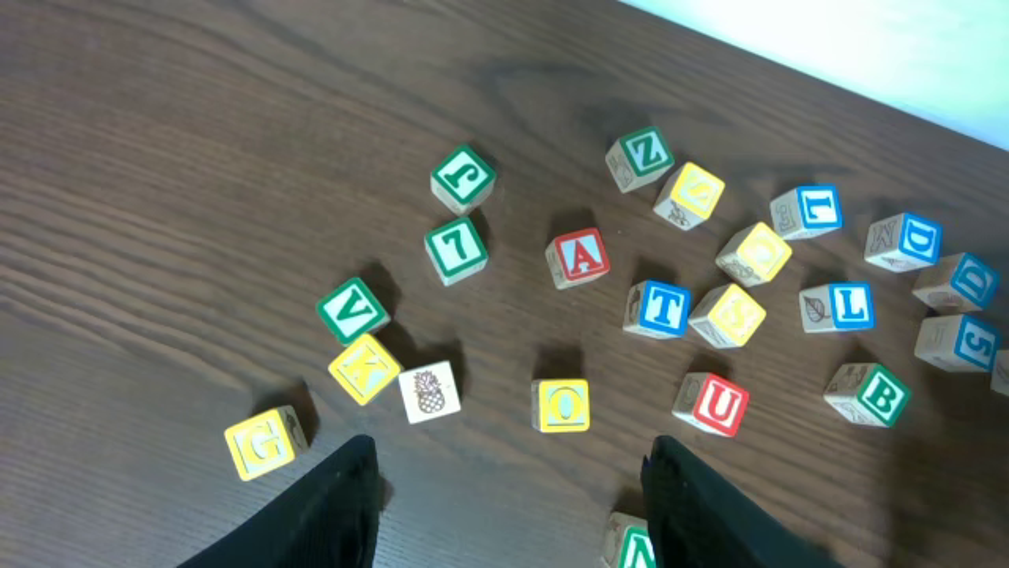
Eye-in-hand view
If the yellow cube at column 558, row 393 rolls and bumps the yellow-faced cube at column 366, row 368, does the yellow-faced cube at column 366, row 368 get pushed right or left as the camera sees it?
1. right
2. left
2.
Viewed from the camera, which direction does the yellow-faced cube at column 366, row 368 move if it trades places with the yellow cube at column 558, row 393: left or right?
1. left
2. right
2.
